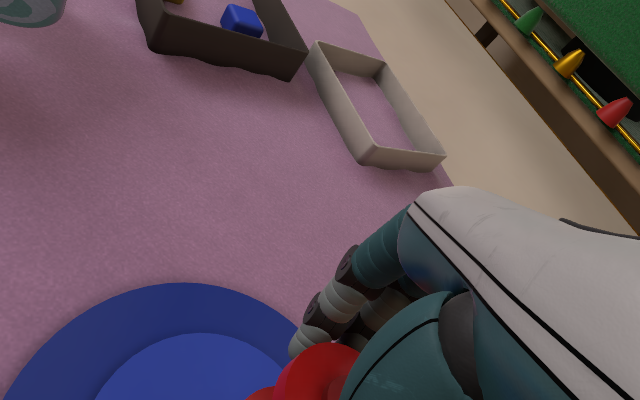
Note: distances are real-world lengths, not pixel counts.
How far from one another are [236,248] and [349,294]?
163mm

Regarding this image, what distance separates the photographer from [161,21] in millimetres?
380

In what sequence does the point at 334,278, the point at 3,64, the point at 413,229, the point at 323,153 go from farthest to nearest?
the point at 323,153 → the point at 3,64 → the point at 334,278 → the point at 413,229

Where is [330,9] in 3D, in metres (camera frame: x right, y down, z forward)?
(0.016, -0.282, 0.700)

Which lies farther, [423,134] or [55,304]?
[423,134]

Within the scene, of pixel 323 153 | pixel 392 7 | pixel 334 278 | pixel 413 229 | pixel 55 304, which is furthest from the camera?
pixel 392 7

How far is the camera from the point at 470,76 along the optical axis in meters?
0.88

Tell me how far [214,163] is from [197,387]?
17.6 cm

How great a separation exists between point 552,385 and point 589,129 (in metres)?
1.10

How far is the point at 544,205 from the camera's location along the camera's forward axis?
0.68 metres

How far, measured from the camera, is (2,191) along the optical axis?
0.26 meters

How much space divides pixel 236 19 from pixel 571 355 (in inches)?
18.14

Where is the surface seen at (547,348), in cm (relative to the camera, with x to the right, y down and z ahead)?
(3.1, 2.0, 6.4)

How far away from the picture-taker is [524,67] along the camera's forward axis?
5.704 ft

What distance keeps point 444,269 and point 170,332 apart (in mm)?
193

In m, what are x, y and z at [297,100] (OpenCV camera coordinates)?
(-0.023, -0.102, 0.486)

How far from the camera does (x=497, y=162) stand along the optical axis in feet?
2.26

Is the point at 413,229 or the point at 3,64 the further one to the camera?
the point at 3,64

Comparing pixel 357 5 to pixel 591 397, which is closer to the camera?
pixel 591 397

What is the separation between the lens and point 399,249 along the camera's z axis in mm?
127

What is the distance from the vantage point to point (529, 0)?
1.50 meters

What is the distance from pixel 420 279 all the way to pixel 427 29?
0.90 meters

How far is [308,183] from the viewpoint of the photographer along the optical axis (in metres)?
0.41
